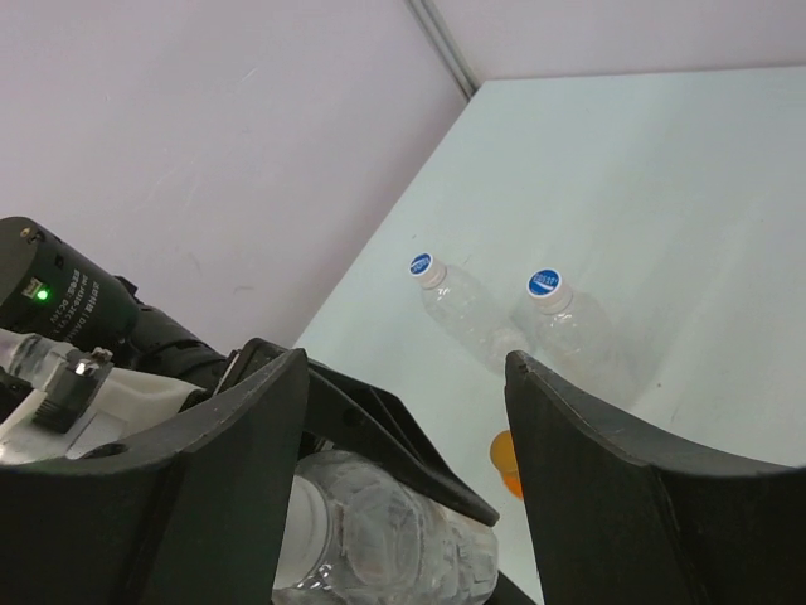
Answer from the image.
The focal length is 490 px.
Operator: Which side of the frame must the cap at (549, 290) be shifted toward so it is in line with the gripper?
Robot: left
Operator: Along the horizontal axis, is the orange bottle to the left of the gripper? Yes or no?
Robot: no
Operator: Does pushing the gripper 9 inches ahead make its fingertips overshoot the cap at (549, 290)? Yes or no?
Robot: yes
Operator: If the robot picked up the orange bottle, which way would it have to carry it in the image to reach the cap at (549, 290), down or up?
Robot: up
